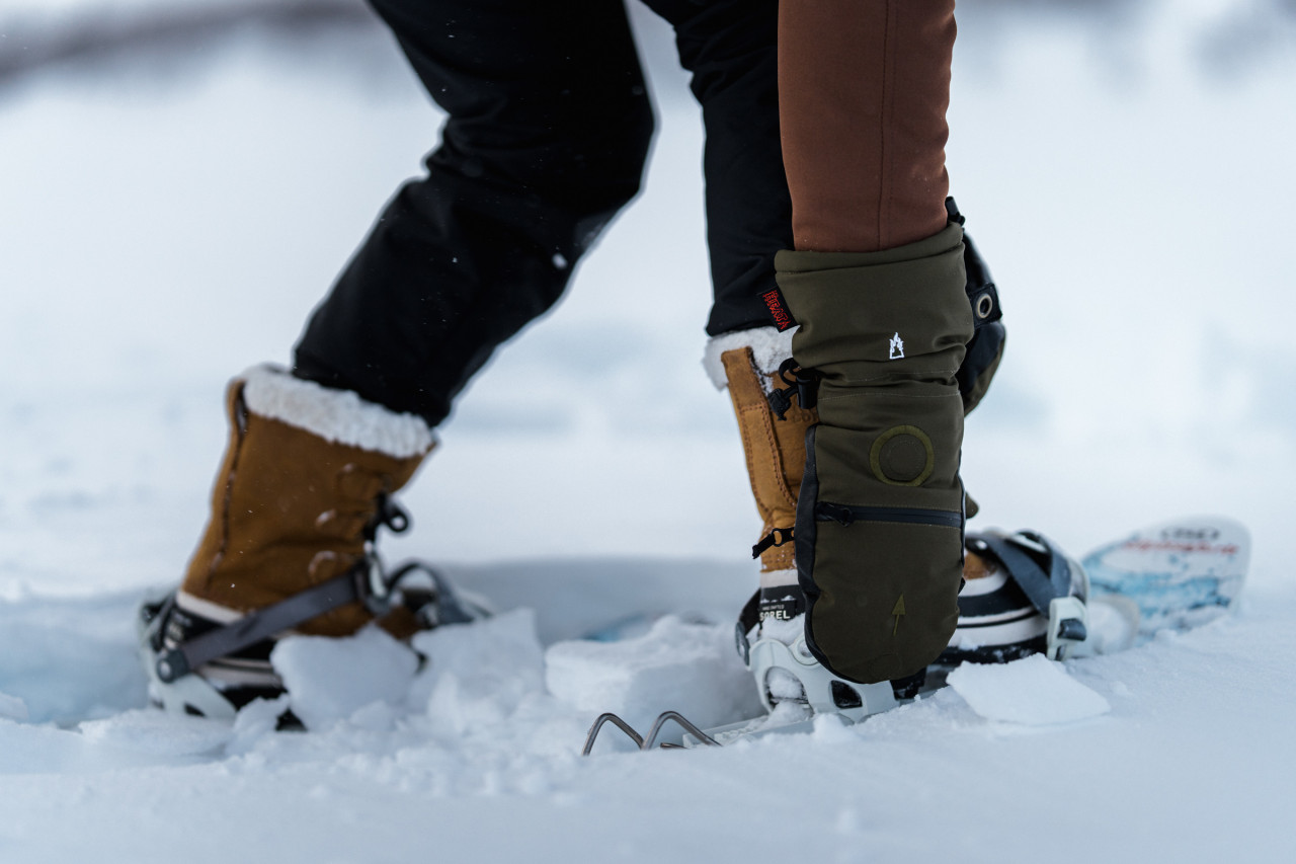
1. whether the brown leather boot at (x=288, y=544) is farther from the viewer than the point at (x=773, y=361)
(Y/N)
Y
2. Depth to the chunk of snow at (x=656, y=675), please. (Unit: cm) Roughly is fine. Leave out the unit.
77
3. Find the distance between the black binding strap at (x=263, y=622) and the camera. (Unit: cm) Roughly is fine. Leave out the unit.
86
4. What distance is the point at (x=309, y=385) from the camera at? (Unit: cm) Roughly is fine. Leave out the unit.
86
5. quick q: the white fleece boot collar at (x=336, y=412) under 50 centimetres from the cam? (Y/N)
N
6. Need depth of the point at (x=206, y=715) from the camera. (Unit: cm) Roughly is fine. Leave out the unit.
85
